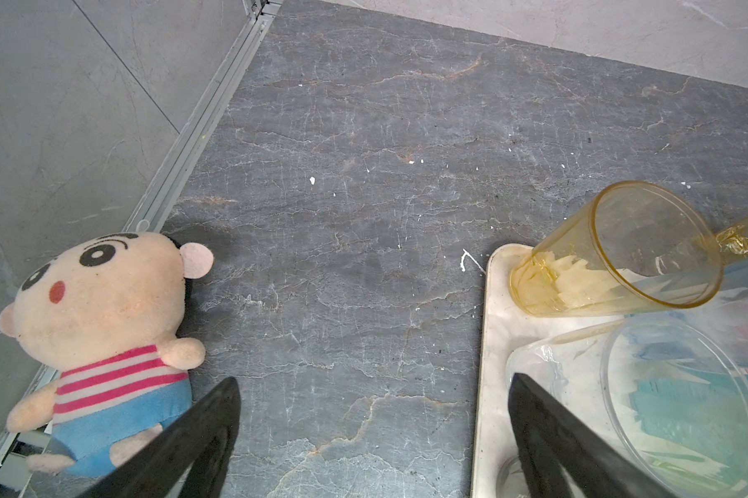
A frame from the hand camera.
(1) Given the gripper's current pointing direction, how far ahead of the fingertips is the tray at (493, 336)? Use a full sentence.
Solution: To be level with the tray at (493, 336), the gripper must still advance 15.1 cm.
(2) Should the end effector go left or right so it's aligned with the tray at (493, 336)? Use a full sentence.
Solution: To grasp the tray at (493, 336), the jaws have to slide right.
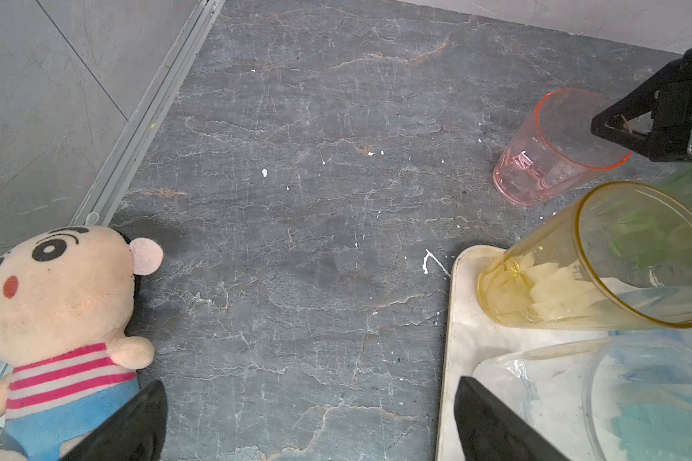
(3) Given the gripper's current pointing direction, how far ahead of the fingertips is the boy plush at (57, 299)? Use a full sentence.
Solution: To be level with the boy plush, the gripper must still advance 11.0 cm.
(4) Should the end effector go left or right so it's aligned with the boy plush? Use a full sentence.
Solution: To grasp the boy plush, the jaws have to slide left.
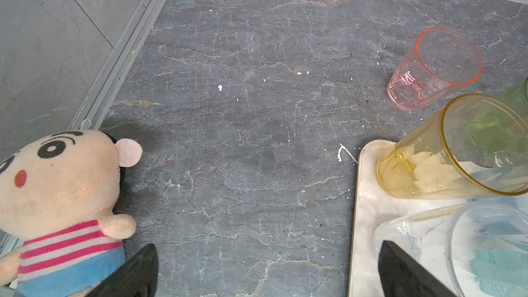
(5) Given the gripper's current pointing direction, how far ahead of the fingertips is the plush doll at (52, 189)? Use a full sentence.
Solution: To be level with the plush doll at (52, 189), the gripper must still advance 10.2 cm.
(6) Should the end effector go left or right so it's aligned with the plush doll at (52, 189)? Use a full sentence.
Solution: To grasp the plush doll at (52, 189), the jaws have to slide left.
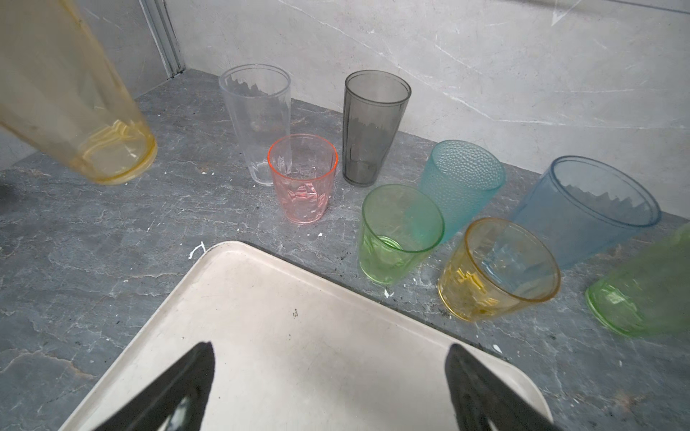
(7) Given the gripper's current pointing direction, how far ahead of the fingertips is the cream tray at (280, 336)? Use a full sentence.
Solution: To be level with the cream tray at (280, 336), the gripper must still advance 11.0 cm.
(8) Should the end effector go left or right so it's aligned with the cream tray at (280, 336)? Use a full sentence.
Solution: To grasp the cream tray at (280, 336), the jaws have to slide left.
